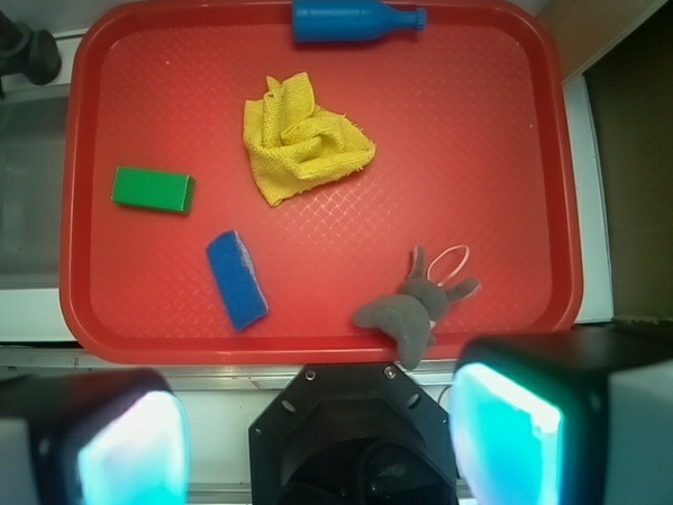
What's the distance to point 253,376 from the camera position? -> About 27.9 centimeters
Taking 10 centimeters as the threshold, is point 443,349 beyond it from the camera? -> Yes
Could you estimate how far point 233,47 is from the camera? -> About 30.1 centimeters
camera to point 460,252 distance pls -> About 29.6 centimeters
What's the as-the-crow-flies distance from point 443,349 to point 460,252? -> About 7.7 centimeters
